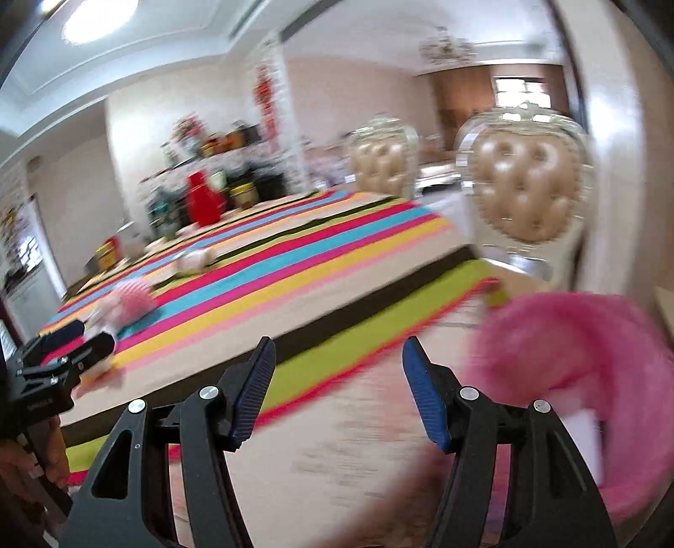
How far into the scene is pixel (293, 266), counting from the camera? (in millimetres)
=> 437 mm
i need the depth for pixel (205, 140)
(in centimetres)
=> 241.0 cm
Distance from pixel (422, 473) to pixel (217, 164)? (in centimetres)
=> 300.0 cm
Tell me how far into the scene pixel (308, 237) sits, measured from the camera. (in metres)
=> 0.562 m
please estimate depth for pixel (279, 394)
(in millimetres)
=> 203 mm
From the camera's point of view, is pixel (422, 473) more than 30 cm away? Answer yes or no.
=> no
